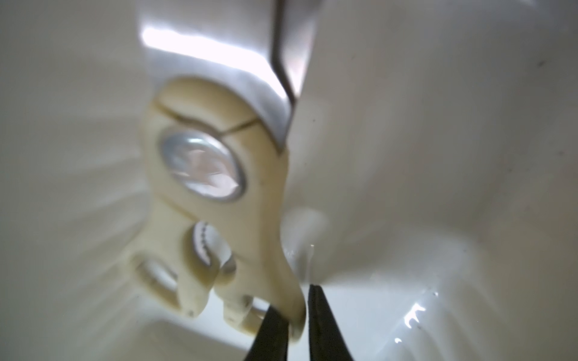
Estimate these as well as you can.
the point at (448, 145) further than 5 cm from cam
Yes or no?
yes
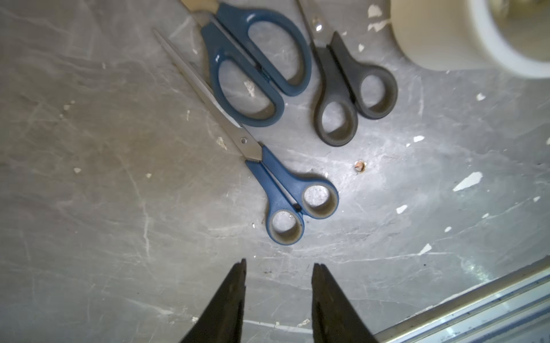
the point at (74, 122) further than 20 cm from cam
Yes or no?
no
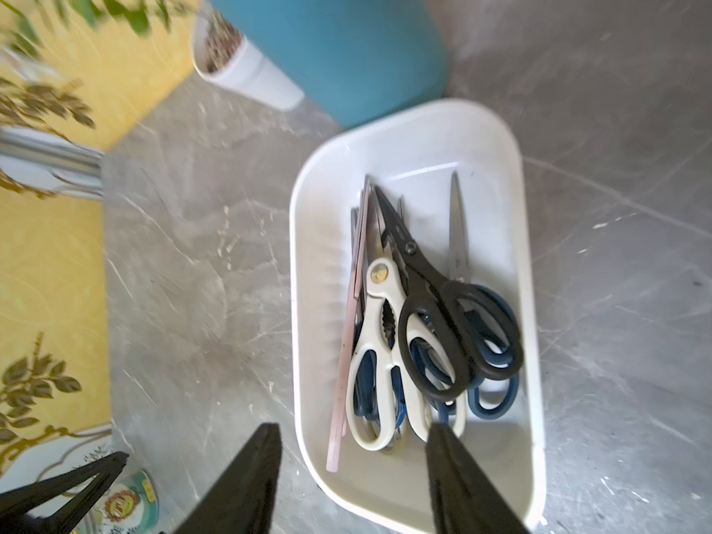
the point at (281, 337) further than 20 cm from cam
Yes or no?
yes
